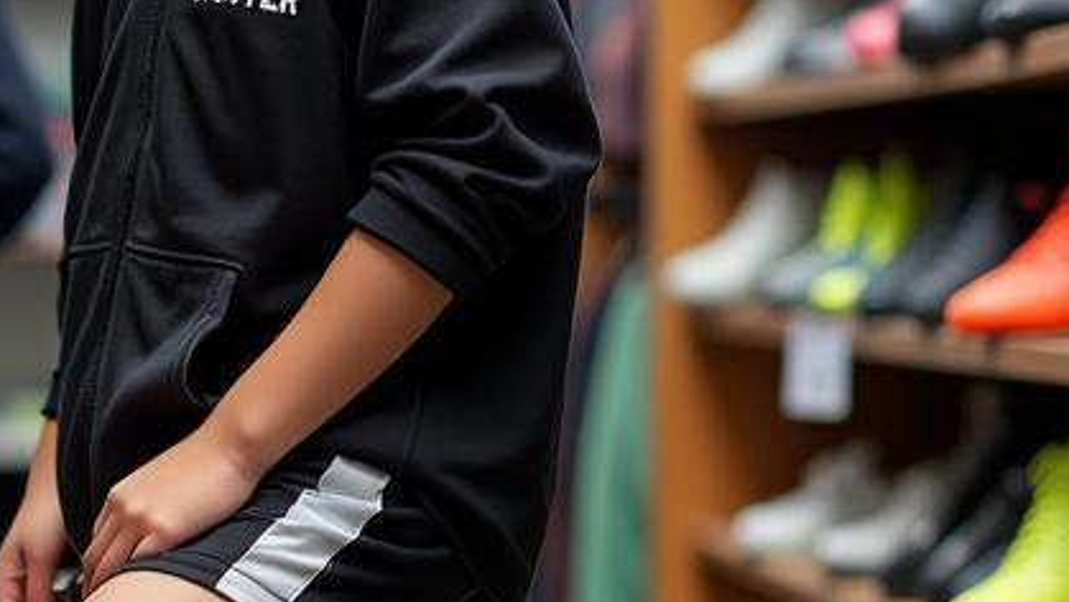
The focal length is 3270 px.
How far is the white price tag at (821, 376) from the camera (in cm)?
403.5
